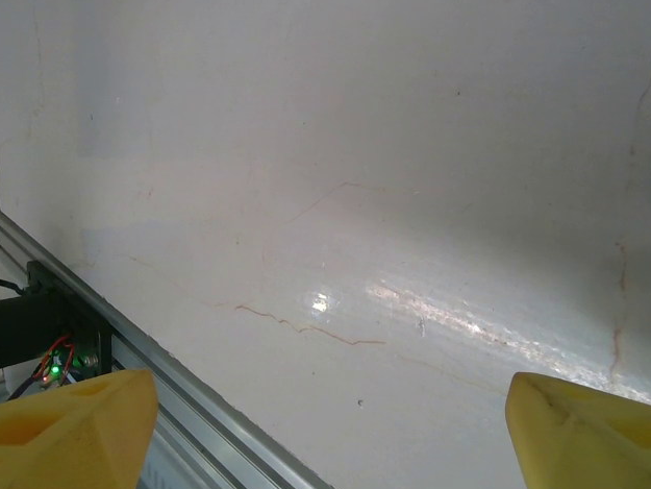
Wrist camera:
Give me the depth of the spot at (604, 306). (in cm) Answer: 11.2 centimeters
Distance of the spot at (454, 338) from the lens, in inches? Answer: 5.6 inches
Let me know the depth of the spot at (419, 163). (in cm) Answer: 14.3 centimeters
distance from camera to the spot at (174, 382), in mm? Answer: 289 millimeters
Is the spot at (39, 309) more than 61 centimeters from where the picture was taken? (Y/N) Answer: N
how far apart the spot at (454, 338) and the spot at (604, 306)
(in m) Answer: 0.047 meters
